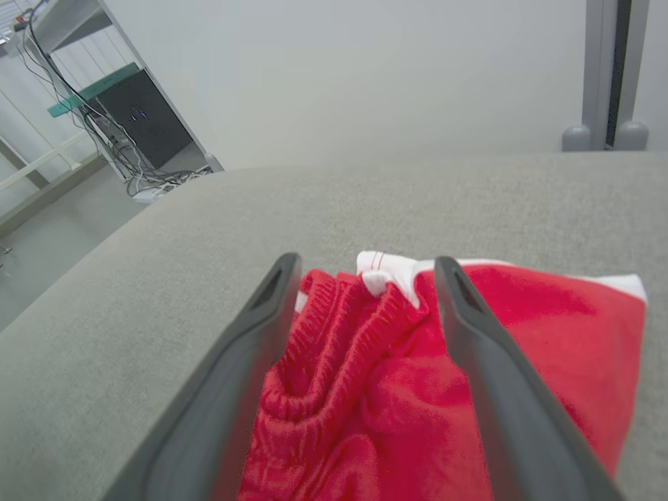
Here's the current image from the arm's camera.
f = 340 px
### Please report the distance between the lens and the surface at (265, 321).
82 mm

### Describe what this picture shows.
A gripper's two dark fingers are held over a crumpled red cloth item with white trim on a grey surface, with a pale panel and some cables behind it.

### depth check: the surface at (616, 57) vs the surface at (449, 382), which is farther
the surface at (616, 57)

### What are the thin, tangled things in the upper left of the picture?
Cables

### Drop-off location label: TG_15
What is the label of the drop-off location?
TG_15

